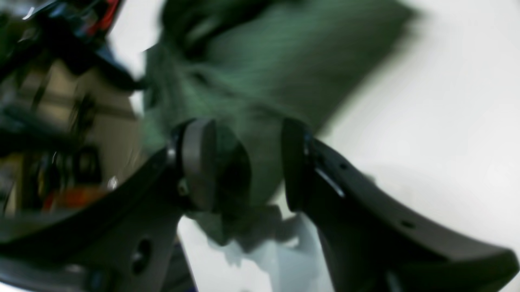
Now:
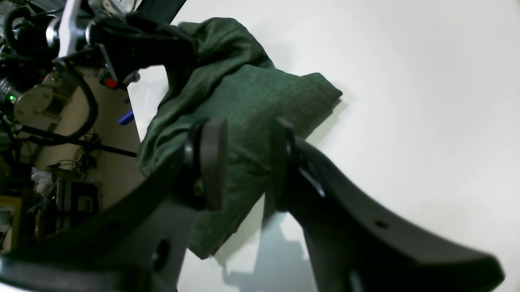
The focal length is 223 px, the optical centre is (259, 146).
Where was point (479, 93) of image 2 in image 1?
out of view
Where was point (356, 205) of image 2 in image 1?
on the gripper
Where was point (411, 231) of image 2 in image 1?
on the gripper
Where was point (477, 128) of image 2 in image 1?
out of view
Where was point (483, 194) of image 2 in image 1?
out of view
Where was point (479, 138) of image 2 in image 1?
out of view
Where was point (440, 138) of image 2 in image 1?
out of view
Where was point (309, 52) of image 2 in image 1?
out of view
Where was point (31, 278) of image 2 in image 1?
on the gripper
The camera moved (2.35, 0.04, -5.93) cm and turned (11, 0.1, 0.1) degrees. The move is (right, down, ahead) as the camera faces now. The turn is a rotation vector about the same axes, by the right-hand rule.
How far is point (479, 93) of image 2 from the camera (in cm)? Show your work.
In image 1: out of view, so can't triangulate
Depth: about 14.2 cm
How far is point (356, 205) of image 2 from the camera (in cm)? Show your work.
In image 1: it moves with the camera, so can't triangulate
Depth: about 6.2 cm
